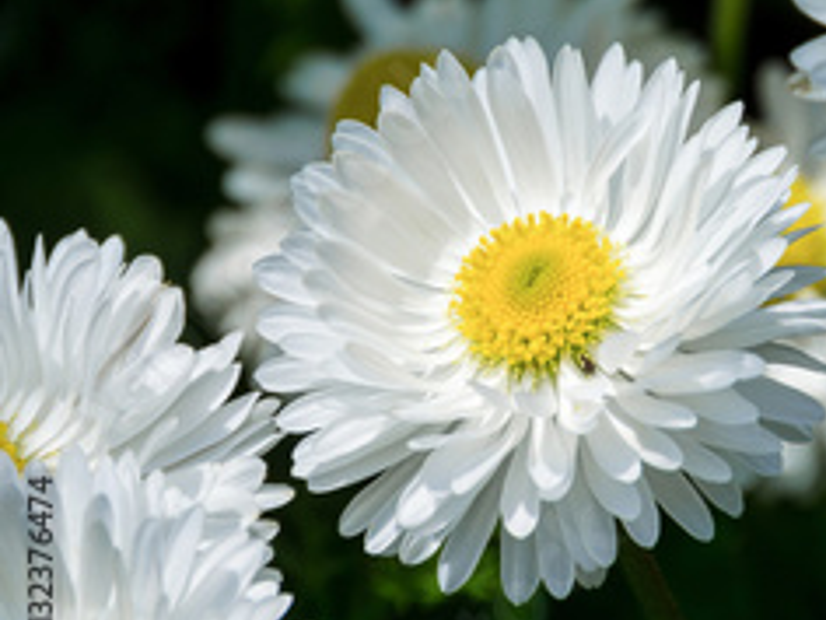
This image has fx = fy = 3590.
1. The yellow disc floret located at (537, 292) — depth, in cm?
24.1cm
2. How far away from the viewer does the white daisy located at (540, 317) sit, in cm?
24.0cm
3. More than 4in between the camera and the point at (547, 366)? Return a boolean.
True
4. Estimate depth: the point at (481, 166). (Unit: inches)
9.7in
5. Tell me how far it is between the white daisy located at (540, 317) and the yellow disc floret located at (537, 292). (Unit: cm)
0.2cm
